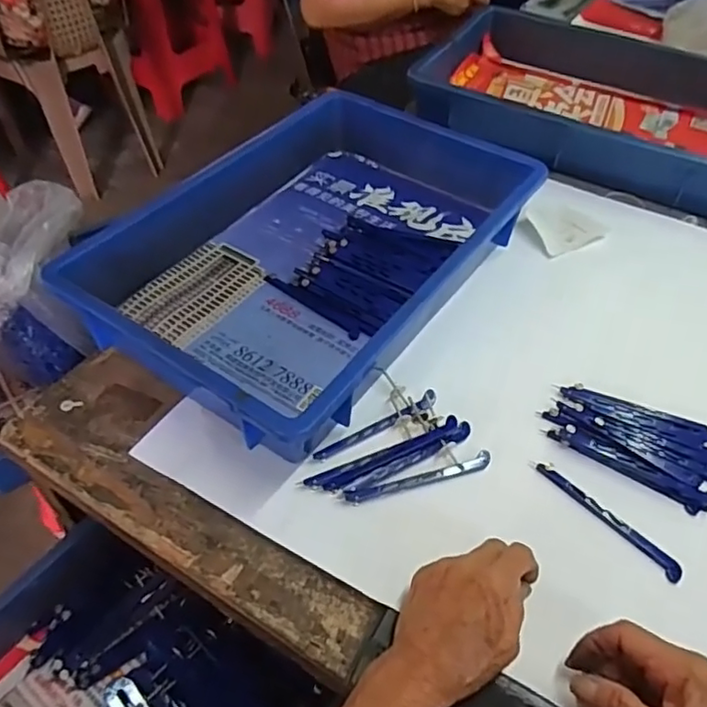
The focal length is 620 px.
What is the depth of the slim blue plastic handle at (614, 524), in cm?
46.4
